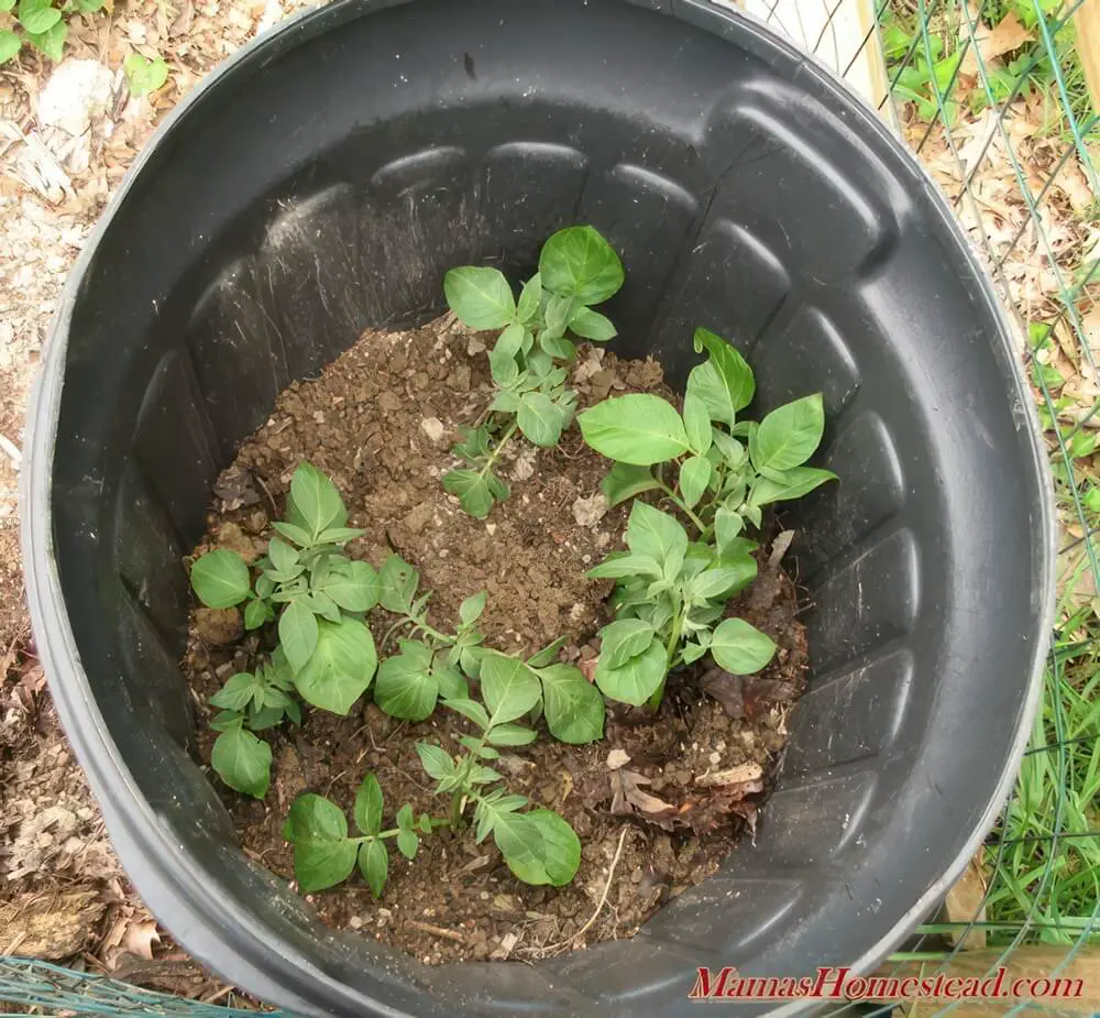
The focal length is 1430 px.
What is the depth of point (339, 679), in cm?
85.7
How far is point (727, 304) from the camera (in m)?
0.960
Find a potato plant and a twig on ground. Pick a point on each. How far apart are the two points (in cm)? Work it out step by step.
Potato plant: pixel (454, 780), depth ≈ 85.0 cm
Twig on ground: pixel (598, 905), depth ≈ 91.0 cm
Offset in the image plane ≈ 12.6 cm
Depth offset = 91.0 − 85.0 = 6.0 cm
Straight-line distance = √(offset in the image plane² + depth offset²) = √(12.6² + 6.0²) = 14.0 cm
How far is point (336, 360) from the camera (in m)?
1.006
